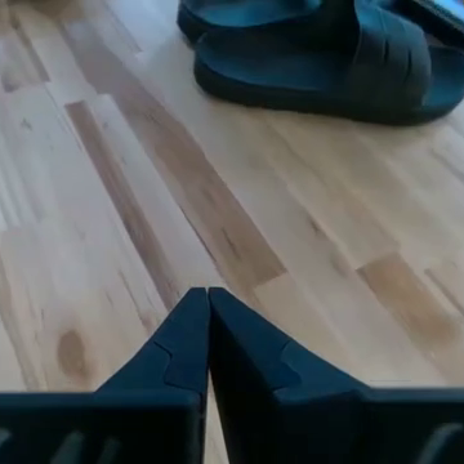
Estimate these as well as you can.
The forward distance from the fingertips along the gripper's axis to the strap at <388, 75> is 27 cm.
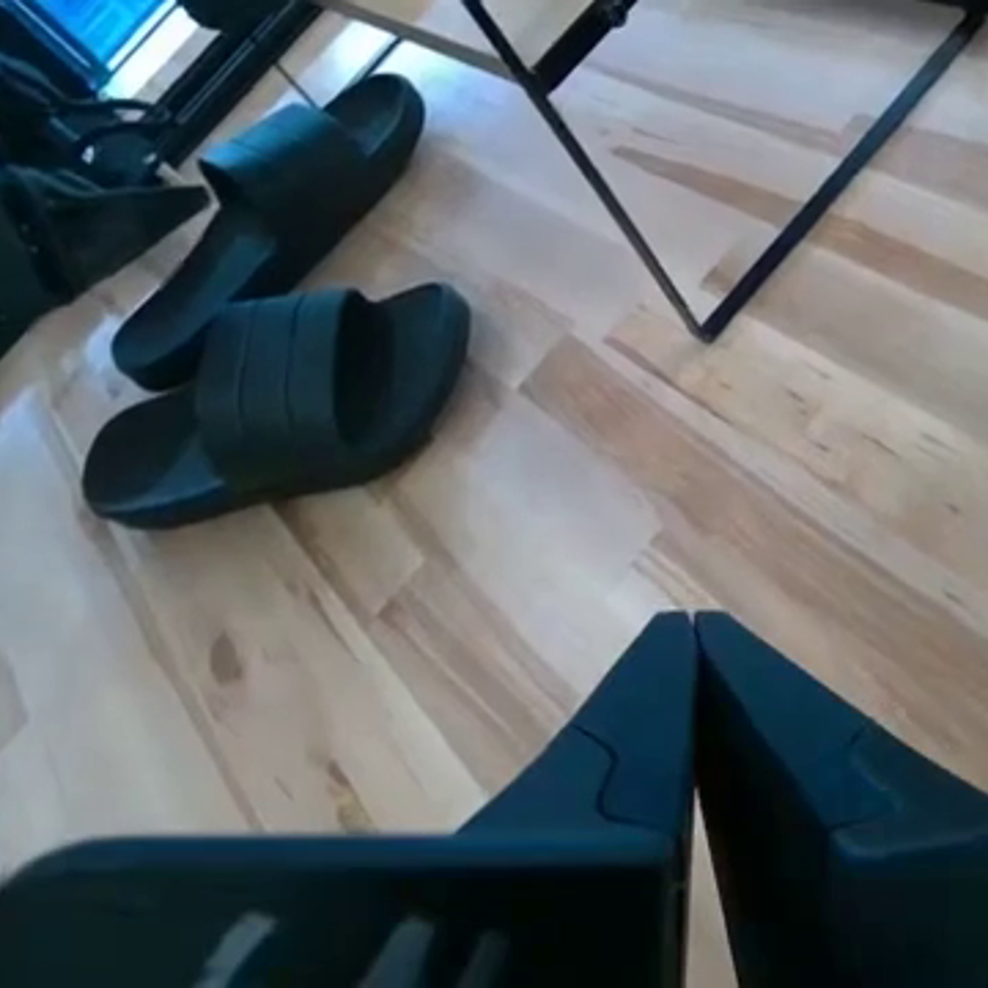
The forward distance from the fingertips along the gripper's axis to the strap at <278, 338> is 34 cm.
